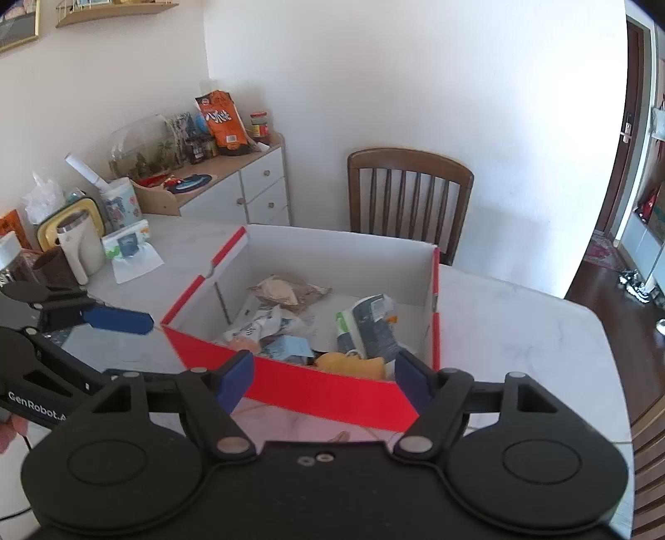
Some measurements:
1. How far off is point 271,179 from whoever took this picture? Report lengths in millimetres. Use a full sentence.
The distance between the lens and point 271,179 is 1136 mm.
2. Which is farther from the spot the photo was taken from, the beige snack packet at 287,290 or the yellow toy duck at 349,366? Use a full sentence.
Looking at the beige snack packet at 287,290 and the yellow toy duck at 349,366, the one further back is the beige snack packet.
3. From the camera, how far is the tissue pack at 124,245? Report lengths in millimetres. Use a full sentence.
From where the picture was taken, the tissue pack at 124,245 is about 546 mm away.
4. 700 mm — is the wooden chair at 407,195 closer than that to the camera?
No.
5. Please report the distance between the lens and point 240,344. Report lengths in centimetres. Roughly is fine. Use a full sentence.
Seen from the camera, point 240,344 lies at a depth of 35 cm.
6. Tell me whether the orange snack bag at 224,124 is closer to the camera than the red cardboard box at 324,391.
No.
